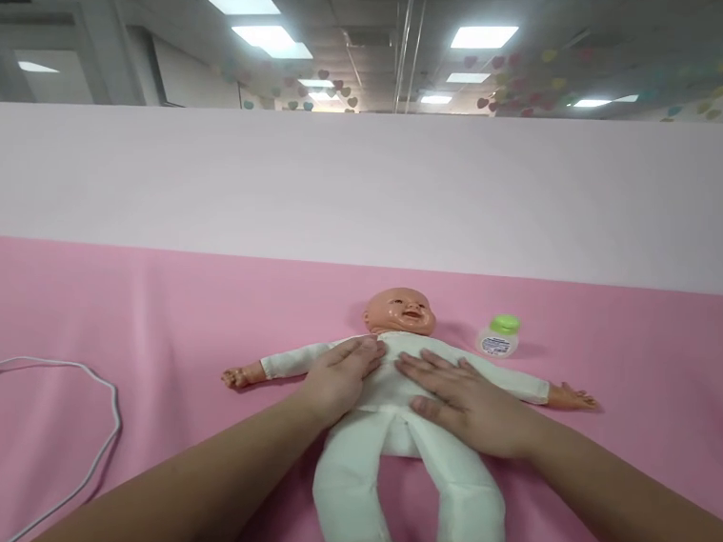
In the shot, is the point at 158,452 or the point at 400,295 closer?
the point at 158,452

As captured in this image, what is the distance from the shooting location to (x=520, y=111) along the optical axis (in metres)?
1.88

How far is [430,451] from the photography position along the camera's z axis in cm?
28.0

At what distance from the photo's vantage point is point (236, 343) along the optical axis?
0.50 m

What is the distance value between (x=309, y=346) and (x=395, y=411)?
0.18 meters

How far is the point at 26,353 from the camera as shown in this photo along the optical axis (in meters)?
0.44

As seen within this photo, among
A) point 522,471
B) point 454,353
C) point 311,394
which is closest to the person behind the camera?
point 311,394

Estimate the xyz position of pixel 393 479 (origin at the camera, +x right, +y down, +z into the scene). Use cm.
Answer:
(3.2, 28.2, 29.9)

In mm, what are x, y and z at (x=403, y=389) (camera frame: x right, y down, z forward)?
(48, 182, 347)

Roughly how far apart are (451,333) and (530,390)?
0.18m

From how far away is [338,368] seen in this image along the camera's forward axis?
311 millimetres

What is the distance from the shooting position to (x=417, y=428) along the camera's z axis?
0.977ft

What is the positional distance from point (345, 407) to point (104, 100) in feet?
9.38

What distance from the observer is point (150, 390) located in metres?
0.38

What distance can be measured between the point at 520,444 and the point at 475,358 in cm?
17.1

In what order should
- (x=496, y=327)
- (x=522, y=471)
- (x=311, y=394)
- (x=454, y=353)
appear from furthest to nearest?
1. (x=496, y=327)
2. (x=454, y=353)
3. (x=522, y=471)
4. (x=311, y=394)

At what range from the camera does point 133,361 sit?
1.416 ft

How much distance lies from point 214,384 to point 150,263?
1.853 ft

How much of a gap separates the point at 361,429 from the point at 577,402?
0.30 m

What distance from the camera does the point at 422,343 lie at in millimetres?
438

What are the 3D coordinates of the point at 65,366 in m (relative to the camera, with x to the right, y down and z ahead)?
(-0.439, 0.188, 0.414)
